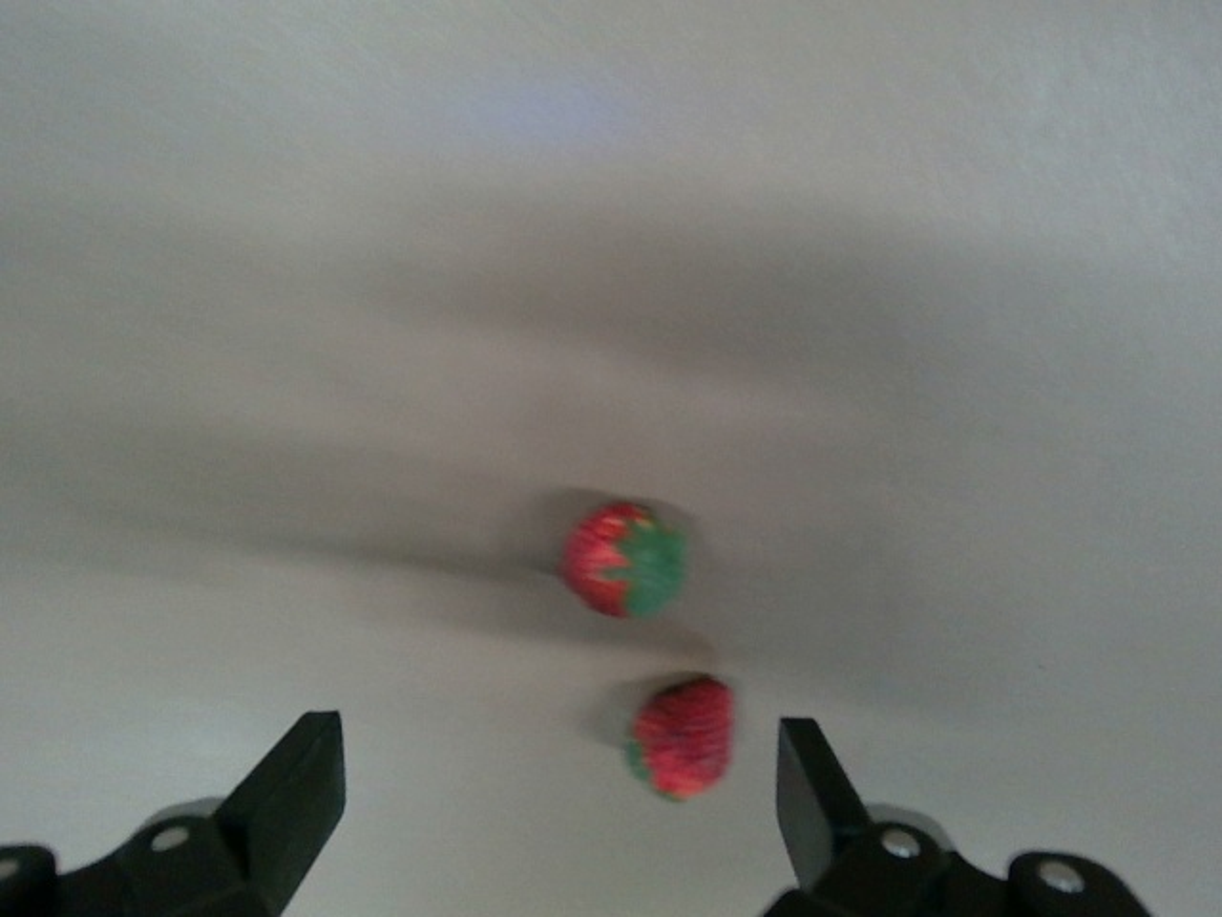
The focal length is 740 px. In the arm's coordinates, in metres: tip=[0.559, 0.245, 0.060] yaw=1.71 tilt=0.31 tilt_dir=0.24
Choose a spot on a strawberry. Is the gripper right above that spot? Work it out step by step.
Strawberry: at (621, 562)
Going straight down, the gripper lands at: (570, 571)
Error right in the picture: about 0.014 m
Error up in the picture: about 0.020 m
Picture right, in the arm's axes = (cos(yaw), sin(yaw)) = (cos(1.71), sin(1.71)) = (-0.139, 0.990)
Picture up, in the arm's axes = (-sin(yaw), cos(yaw)) = (-0.990, -0.139)
Move = error right * picture right + error up * picture up = 0.014 * (-0.139, 0.990) + 0.020 * (-0.990, -0.139) = (-0.022, 0.011) m
Goal = tip + move = (0.559, 0.245) + (-0.022, 0.011) = (0.537, 0.256) m
Length of the move = sqrt((-0.022)^2 + 0.011^2) = 0.025 m
Lined up (within 0.02 m)? 0.025 >= 0.02, so no
